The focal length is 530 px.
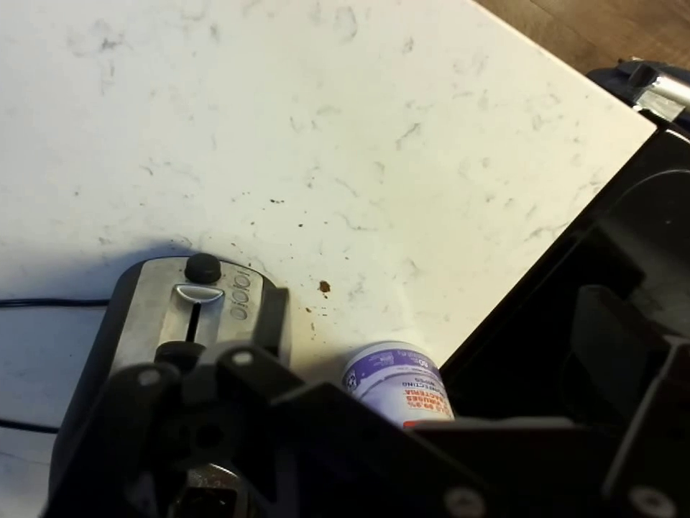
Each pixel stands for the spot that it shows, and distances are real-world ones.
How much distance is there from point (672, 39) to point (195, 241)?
137.9 centimetres

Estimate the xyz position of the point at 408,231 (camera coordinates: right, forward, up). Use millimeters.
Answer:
(56, 471, 25)

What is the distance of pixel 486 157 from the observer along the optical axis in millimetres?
433

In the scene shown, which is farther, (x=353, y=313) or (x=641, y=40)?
(x=641, y=40)

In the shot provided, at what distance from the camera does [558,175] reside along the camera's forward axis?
448 millimetres

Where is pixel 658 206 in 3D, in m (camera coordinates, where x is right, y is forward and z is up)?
(0.281, 0.477, 0.047)

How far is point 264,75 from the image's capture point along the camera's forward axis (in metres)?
0.39

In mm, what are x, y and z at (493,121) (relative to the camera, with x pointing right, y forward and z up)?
(116, 414, 108)

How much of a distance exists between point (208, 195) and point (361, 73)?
0.524 ft

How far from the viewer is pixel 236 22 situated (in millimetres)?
366

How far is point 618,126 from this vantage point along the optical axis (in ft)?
1.40

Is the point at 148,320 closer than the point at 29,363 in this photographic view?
Yes

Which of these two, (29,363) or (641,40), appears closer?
(29,363)

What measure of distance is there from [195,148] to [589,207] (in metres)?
0.34

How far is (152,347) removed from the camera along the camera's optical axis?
381 mm

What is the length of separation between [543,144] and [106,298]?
41.1 cm

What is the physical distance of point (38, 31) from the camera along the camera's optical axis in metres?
0.36

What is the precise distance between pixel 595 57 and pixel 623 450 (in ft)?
4.85

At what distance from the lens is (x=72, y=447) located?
1.067 ft

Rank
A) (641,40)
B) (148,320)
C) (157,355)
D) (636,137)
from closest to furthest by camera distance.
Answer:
(157,355), (148,320), (636,137), (641,40)

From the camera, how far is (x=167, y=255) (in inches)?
18.60

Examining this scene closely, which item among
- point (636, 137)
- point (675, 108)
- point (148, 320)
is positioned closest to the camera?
point (148, 320)

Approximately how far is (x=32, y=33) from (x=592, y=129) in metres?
0.42
